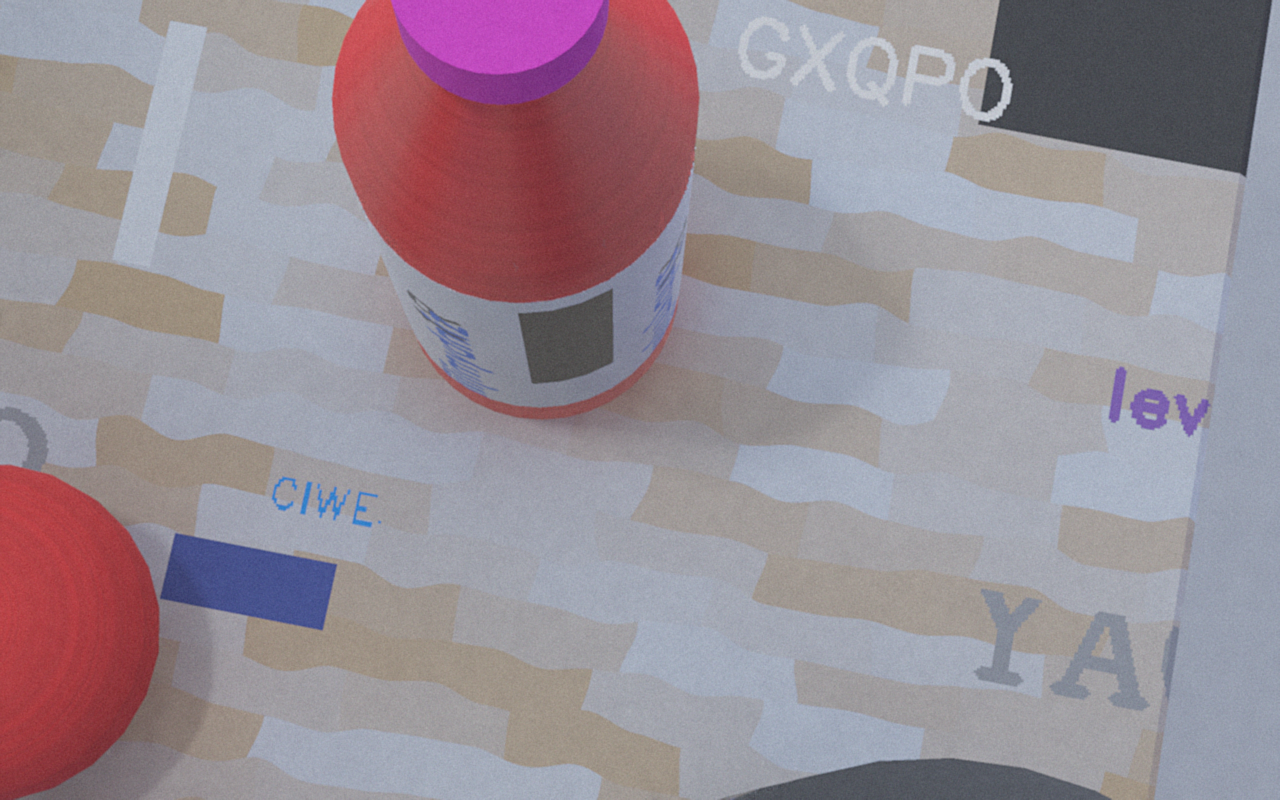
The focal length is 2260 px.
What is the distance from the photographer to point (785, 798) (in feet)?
0.77

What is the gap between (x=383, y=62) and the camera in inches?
13.23

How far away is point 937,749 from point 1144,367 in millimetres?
93

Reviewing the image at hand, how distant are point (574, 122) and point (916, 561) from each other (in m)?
0.18

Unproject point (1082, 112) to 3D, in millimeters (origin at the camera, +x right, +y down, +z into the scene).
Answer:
(96, -63, 493)

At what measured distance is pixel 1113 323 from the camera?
1.588 ft

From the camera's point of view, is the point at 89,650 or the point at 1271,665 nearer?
the point at 89,650

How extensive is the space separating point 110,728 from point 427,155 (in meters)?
0.15

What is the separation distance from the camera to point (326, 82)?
492mm

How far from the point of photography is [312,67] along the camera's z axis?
19.41 inches

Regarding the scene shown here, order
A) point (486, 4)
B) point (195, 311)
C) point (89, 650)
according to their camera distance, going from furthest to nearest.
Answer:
point (195, 311), point (89, 650), point (486, 4)

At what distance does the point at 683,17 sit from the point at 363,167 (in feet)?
0.53

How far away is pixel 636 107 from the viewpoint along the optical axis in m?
0.34

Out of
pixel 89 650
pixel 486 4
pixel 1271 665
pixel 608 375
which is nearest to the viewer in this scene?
pixel 486 4

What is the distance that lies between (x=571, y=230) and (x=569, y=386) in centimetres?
10.2

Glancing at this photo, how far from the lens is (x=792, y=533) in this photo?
1.559 ft

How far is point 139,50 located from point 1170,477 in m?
0.24

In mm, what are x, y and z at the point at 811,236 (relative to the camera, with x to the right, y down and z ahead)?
(37, -35, 487)

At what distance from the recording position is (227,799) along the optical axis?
464 mm

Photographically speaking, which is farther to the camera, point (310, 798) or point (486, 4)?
point (310, 798)

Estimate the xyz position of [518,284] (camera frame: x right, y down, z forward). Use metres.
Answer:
(-0.019, -0.018, 0.359)

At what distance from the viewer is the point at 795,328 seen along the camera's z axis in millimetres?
483

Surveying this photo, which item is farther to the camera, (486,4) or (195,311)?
(195,311)
